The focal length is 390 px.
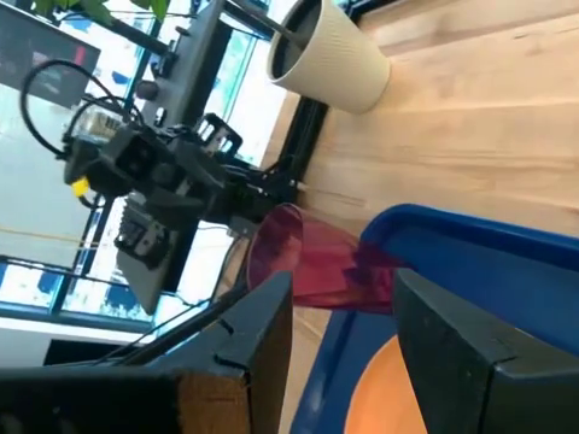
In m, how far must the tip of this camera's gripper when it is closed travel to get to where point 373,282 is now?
0.277

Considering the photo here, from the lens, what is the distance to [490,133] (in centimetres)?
38.5

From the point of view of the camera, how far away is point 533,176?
33.5cm

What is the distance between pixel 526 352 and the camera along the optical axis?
0.060 metres

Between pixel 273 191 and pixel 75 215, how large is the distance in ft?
8.677

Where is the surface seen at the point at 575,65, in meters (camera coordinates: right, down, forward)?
(0.254, -0.134, 0.331)

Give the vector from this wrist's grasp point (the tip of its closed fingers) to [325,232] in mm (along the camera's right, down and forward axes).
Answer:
(16, -6, 240)

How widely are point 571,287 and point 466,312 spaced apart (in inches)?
11.00

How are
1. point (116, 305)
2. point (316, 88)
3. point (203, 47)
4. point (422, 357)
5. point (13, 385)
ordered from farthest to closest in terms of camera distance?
point (116, 305) → point (203, 47) → point (316, 88) → point (422, 357) → point (13, 385)

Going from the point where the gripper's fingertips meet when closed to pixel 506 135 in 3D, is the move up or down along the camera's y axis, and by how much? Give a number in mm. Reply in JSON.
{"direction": "up", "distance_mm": 98}

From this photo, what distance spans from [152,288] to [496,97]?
839 millimetres

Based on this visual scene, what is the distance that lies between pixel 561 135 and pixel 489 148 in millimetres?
67

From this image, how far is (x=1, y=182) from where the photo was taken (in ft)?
8.631

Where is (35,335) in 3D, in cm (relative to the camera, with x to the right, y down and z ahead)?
(-188.9, 88.6, 298.8)

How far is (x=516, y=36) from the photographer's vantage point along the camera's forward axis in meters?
0.390

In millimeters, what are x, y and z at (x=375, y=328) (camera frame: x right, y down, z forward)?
(98, 125, 435)

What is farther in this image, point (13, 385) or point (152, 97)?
point (152, 97)

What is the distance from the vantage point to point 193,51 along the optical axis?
3.247 feet

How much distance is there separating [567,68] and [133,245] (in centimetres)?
95.0

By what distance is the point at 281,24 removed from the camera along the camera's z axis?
0.545 meters

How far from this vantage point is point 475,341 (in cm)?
6.4

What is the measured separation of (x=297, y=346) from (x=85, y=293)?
3.073 m

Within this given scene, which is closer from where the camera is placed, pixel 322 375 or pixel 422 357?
pixel 422 357

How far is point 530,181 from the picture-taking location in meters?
0.337

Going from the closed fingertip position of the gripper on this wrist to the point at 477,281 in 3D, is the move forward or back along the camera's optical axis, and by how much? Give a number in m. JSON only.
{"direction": "forward", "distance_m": 0.243}

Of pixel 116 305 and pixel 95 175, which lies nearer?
pixel 95 175

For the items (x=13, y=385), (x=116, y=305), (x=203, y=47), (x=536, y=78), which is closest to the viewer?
(x=13, y=385)
